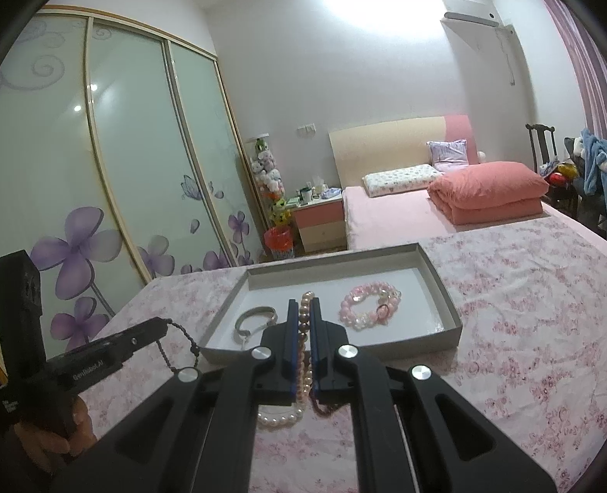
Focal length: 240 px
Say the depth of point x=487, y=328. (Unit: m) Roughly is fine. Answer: 0.2 meters
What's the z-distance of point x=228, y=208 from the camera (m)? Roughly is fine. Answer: 1.9 meters
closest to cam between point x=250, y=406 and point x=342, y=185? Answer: point x=250, y=406
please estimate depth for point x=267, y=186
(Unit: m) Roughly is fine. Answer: 2.2 meters
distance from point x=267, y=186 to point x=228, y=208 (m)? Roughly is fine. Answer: 0.5 meters
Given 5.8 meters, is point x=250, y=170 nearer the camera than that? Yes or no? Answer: yes
